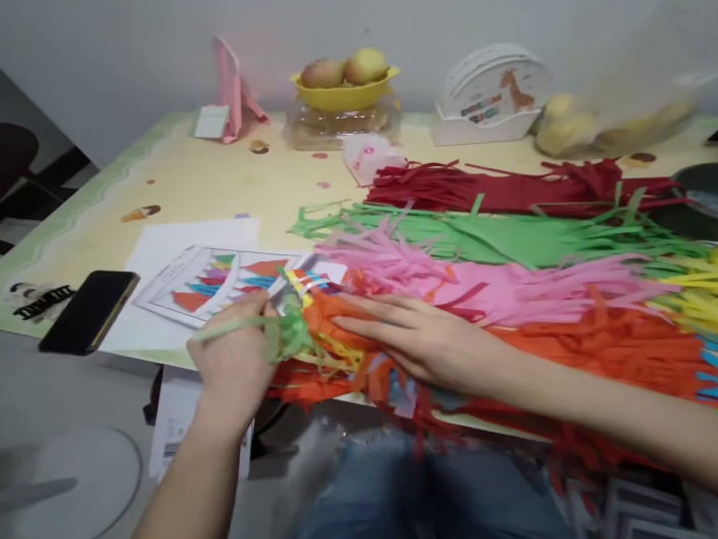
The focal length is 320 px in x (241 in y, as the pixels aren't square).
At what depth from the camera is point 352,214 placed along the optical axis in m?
0.548

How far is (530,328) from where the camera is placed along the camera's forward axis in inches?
15.94

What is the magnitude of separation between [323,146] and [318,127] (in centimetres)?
8.3

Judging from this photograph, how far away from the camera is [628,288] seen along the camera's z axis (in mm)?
426

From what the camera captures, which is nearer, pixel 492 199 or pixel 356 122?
pixel 492 199

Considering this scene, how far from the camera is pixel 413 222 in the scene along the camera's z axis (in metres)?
0.533

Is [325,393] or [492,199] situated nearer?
[325,393]

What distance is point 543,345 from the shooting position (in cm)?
39.7

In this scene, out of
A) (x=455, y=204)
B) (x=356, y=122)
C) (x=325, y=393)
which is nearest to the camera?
(x=325, y=393)

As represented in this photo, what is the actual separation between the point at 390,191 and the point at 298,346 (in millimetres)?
424

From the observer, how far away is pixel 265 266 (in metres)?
0.380

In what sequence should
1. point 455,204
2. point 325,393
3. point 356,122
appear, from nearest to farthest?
point 325,393
point 455,204
point 356,122

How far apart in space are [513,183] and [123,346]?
2.257ft

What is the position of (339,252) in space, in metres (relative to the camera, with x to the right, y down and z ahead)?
(-0.032, -0.033, 0.484)

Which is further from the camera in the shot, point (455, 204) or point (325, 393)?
point (455, 204)

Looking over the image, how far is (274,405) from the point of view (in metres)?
0.598

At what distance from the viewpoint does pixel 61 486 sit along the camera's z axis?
79.2 cm

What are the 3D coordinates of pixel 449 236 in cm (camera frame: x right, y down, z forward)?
(13.0, -6.4, 51.5)

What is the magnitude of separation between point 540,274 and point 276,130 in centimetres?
66.7

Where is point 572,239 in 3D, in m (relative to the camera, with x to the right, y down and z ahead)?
(0.297, -0.053, 0.516)

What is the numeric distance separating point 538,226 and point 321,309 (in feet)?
1.336

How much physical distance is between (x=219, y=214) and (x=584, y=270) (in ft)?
1.828

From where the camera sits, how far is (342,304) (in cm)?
28.8
